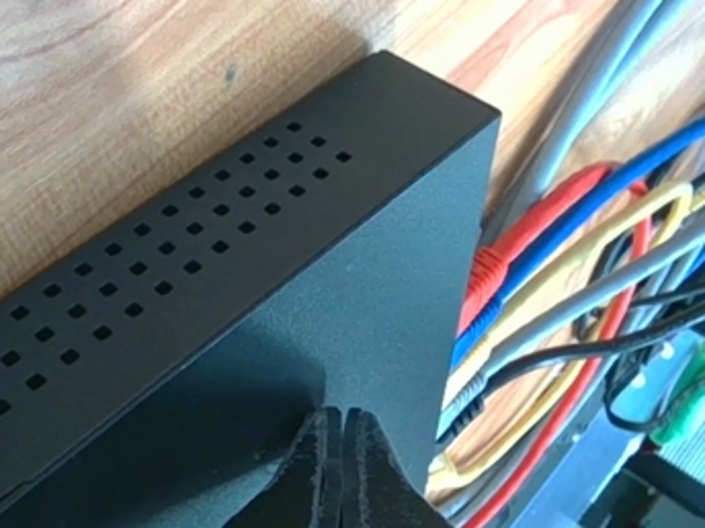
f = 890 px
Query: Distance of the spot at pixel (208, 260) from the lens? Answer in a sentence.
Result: The spot at pixel (208, 260) has a depth from the camera of 4.6 inches.
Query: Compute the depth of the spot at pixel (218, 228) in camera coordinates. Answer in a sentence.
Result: The spot at pixel (218, 228) appears at a camera distance of 4.8 inches.
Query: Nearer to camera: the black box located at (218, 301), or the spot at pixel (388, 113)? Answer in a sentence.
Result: The black box located at (218, 301) and the spot at pixel (388, 113) differ in depth, and the closer of them is the black box located at (218, 301).
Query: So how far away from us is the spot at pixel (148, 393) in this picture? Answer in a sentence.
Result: The range from the camera to the spot at pixel (148, 393) is 4.1 inches.
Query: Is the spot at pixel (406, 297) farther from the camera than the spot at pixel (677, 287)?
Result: No
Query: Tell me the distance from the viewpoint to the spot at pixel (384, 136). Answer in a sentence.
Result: The distance between the lens and the spot at pixel (384, 136) is 5.4 inches.
